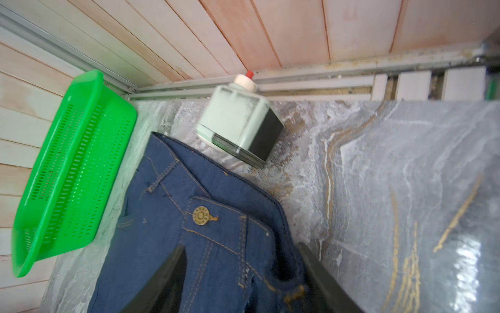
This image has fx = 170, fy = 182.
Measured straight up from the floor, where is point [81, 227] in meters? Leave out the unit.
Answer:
0.036
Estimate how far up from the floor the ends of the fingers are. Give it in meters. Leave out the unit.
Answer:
0.092
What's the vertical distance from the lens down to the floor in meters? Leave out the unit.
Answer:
0.180
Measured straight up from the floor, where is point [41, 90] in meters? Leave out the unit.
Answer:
0.137
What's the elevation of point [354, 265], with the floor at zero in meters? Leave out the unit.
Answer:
0.000
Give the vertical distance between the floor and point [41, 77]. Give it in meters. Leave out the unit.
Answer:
0.146
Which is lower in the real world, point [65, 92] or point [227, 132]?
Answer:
point [227, 132]
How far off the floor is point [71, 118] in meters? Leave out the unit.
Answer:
0.072
